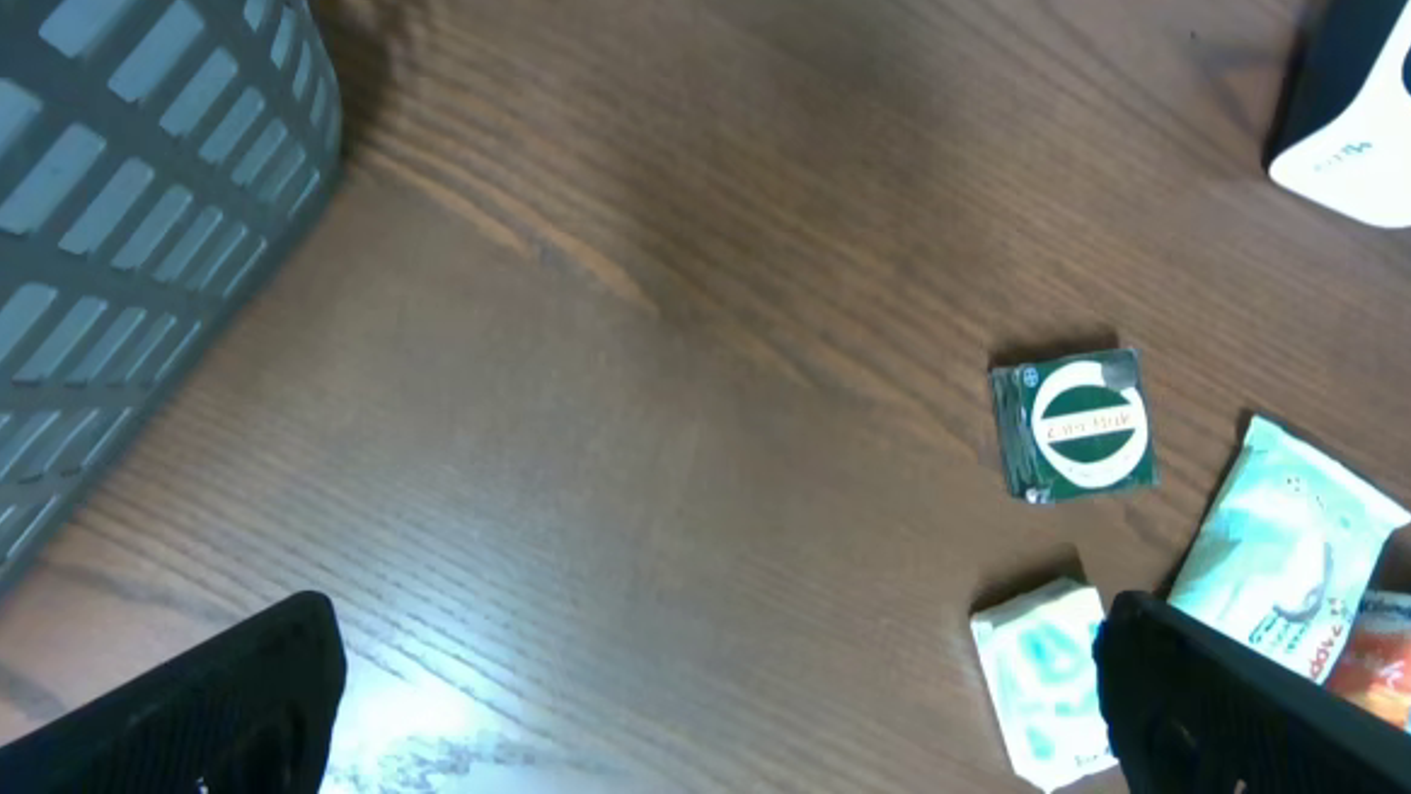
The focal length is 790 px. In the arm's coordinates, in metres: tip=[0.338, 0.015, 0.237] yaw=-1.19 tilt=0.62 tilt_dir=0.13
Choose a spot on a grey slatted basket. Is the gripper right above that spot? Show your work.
Grey slatted basket: pixel (139, 93)
Where the gripper would land: (605, 516)
Error right in the image ≈ -0.119 m
Error up in the image ≈ 0.106 m
Image right, in the arm's axes = (cos(yaw), sin(yaw)) = (cos(-1.19), sin(-1.19)) = (0.372, -0.928)
Image up, in the arm's axes = (-sin(yaw), cos(yaw)) = (0.928, 0.372)
Move = error right · image right + error up · image up = -0.119 · (0.372, -0.928) + 0.106 · (0.928, 0.372) = (0.054, 0.150) m
Target = tip + move = (0.338, 0.015) + (0.054, 0.150) = (0.392, 0.165) m
Distance to move = √(0.054² + 0.150²) = 0.159 m
Lined up (within 0.02 m)? 0.159 ≥ 0.02, so no
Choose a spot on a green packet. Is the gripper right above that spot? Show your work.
Green packet: pixel (1075, 434)
Where the gripper would land: (605, 516)
Error right in the image ≈ 0.202 m
Error up in the image ≈ 0.037 m
Image right, in the arm's axes = (cos(yaw), sin(yaw)) = (cos(-1.19), sin(-1.19)) = (0.372, -0.928)
Image up, in the arm's axes = (-sin(yaw), cos(yaw)) = (0.928, 0.372)
Move = error right · image right + error up · image up = 0.202 · (0.372, -0.928) + 0.037 · (0.928, 0.372) = (0.109, -0.174) m
Target = tip + move = (0.338, 0.015) + (0.109, -0.174) = (0.447, -0.159) m
Distance to move = √(0.109² + (-0.174)²) = 0.205 m
Lined up (within 0.02 m)? 0.205 ≥ 0.02, so no
